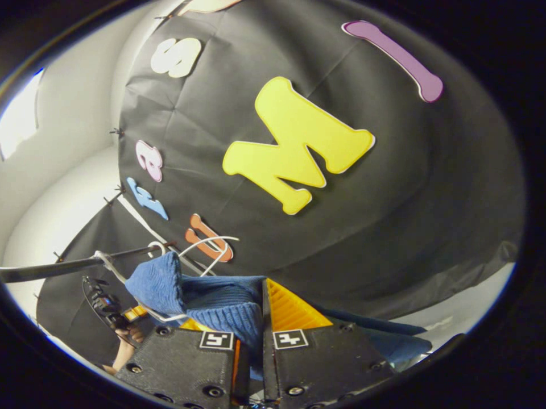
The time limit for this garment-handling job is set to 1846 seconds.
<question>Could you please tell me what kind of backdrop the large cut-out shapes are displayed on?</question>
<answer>They are displayed on a large, dark, slightly wrinkled sheet covering the wall.</answer>
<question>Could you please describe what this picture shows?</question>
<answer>A fisheye view shows a black gripper with yellow-orange parts at a blue knitted garment, with colourful cut-out letters and shapes on the wall behind it.</answer>
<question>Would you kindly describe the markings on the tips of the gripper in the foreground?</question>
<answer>The gripper tips carry square black-and-white markers.</answer>
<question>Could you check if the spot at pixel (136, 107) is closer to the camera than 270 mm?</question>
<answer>No.</answer>
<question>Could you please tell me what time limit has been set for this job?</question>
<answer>The time limit is 1846 seconds.</answer>
